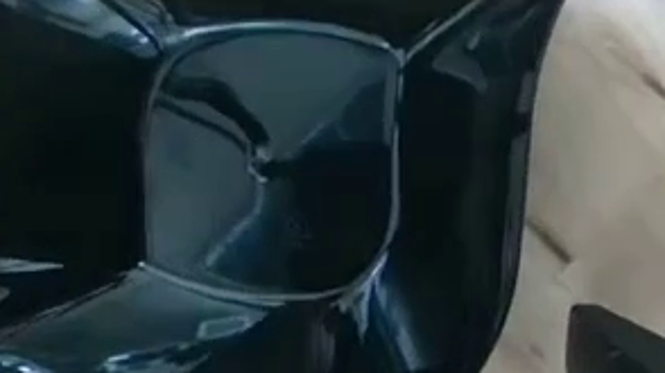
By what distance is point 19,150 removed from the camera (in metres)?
0.121

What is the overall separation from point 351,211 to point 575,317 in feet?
0.118

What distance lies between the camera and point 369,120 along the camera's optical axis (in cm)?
10.9

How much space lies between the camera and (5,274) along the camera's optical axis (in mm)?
124

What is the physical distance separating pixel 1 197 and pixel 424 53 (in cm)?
7.3

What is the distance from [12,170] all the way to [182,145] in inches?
1.16

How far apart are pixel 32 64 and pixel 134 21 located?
1.8 cm

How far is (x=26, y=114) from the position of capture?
12.0 centimetres

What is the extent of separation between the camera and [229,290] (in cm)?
11.7

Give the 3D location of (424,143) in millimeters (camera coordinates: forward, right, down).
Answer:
(108, 14, -6)

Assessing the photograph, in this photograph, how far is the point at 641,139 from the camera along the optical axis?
0.111 m

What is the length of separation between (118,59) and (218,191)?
0.026 metres

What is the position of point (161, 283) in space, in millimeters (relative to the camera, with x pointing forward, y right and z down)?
(120, -27, 16)

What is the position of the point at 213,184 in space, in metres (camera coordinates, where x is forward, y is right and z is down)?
(0.115, -0.018, 0.000)

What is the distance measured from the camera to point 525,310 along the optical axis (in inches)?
4.75

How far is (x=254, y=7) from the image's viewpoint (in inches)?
4.36

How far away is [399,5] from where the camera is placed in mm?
108

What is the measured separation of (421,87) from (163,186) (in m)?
0.043
